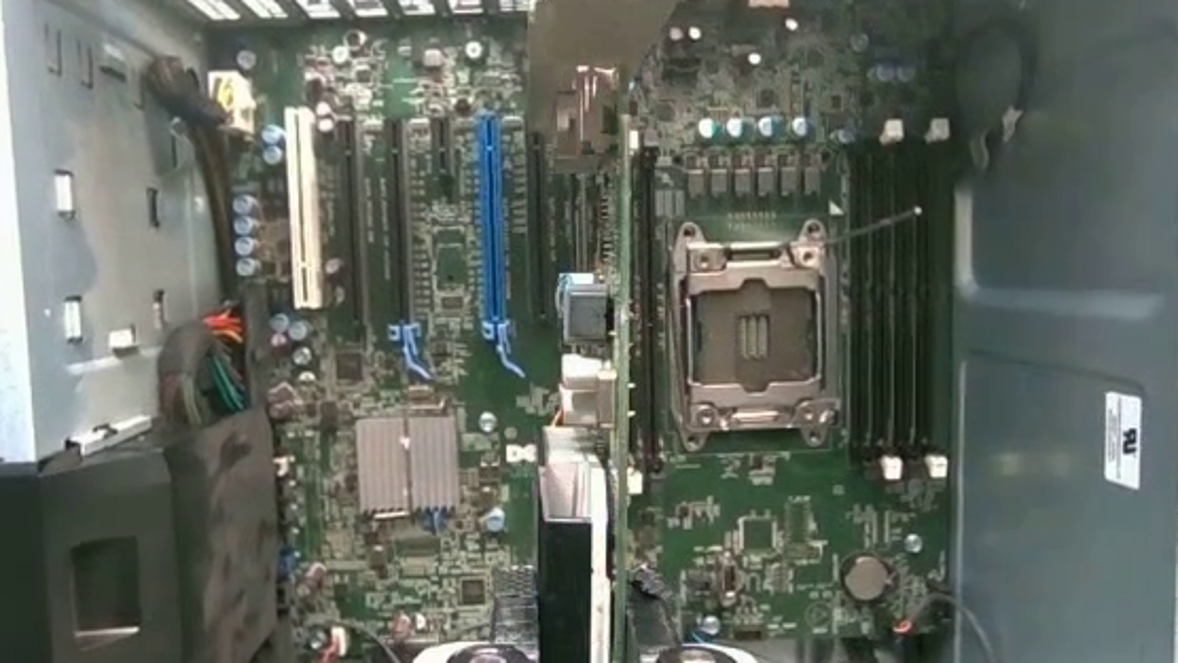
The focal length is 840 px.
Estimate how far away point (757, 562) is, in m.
0.39
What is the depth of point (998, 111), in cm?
33.4
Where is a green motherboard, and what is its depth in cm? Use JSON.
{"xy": [778, 208], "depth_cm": 37.3}
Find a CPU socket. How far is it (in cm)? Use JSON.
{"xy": [755, 316], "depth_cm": 37.5}
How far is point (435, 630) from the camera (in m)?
0.39
